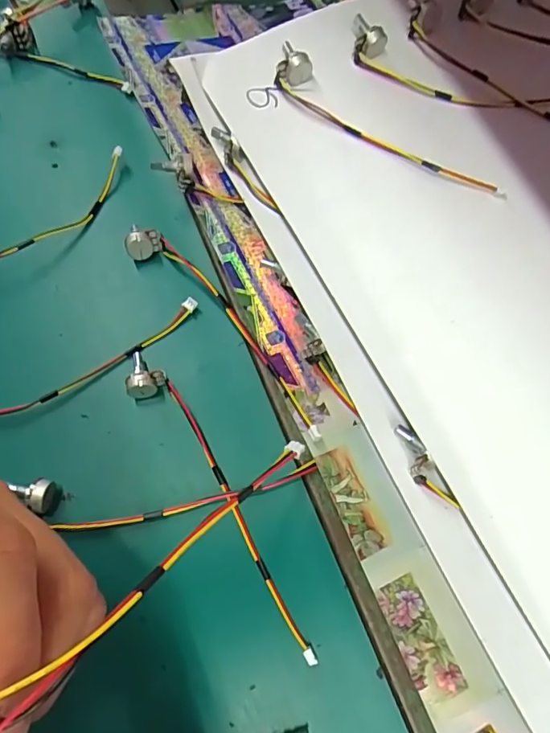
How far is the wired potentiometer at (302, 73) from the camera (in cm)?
29.1
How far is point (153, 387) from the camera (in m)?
0.244
